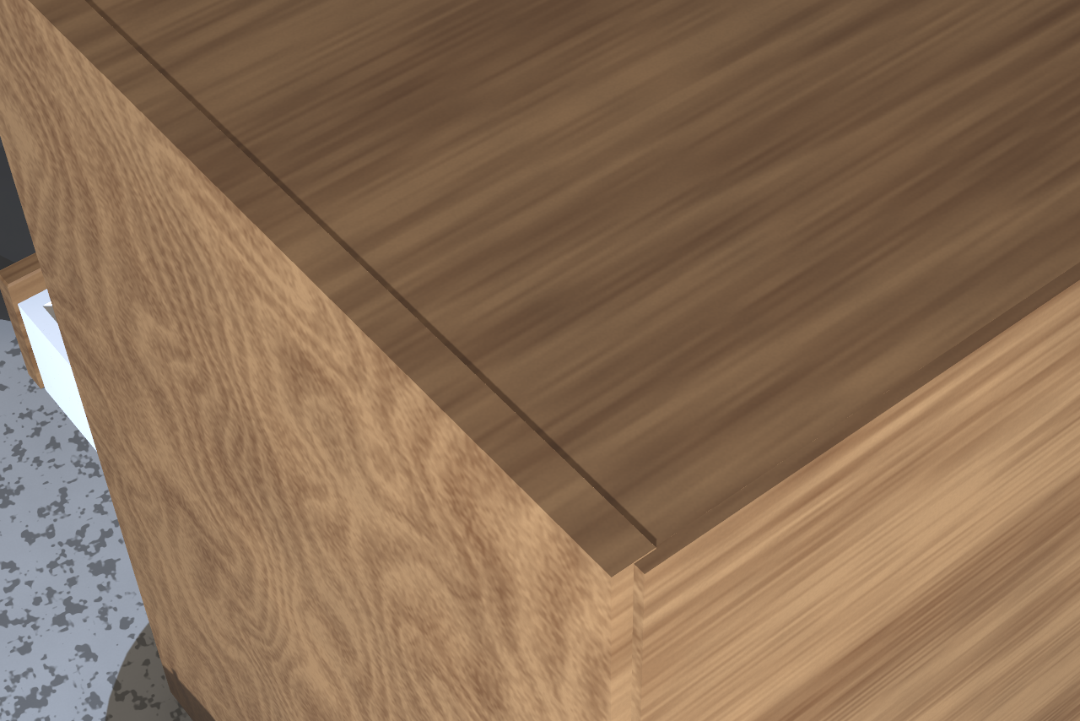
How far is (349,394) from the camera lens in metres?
0.483

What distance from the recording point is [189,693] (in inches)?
33.83

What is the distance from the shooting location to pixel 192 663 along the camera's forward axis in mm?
819

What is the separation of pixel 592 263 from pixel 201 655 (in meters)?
0.391

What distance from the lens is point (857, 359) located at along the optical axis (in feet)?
1.456

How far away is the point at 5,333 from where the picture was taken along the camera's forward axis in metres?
1.053

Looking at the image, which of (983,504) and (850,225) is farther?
(983,504)

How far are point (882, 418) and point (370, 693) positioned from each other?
23.5 centimetres

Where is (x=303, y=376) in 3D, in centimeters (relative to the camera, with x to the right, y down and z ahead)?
(-6.2, 0.4, 50.6)

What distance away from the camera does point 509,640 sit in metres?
0.475

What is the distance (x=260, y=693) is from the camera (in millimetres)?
739

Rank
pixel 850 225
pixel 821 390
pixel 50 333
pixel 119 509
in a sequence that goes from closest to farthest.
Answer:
pixel 821 390 → pixel 850 225 → pixel 119 509 → pixel 50 333

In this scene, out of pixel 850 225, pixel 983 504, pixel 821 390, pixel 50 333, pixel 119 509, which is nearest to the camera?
pixel 821 390

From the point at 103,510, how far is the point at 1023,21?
590mm

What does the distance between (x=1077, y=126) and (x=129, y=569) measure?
585 mm

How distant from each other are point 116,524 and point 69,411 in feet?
0.346

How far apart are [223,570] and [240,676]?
81mm

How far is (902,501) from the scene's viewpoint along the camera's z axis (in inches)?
18.48

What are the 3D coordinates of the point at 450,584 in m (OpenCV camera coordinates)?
(-0.023, 0.057, 0.491)

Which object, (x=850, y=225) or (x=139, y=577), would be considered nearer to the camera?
(x=850, y=225)

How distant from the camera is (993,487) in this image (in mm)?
503

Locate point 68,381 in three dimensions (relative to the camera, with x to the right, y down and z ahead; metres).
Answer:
(-0.206, 0.009, 0.845)
